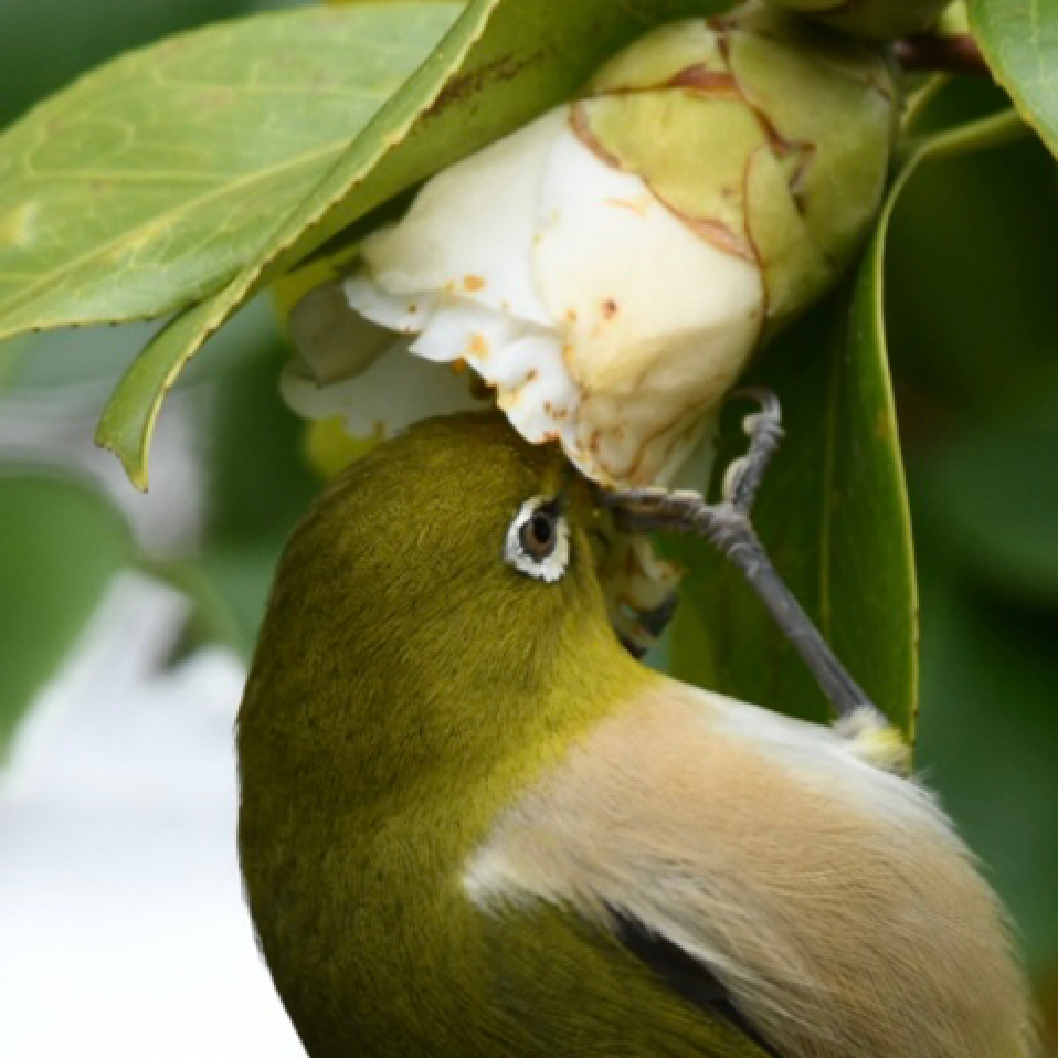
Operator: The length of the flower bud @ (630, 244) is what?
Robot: 4.5 cm
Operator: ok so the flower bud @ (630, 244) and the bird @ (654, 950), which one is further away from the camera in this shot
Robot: The bird
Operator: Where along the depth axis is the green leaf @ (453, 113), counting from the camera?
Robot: 24.5 cm
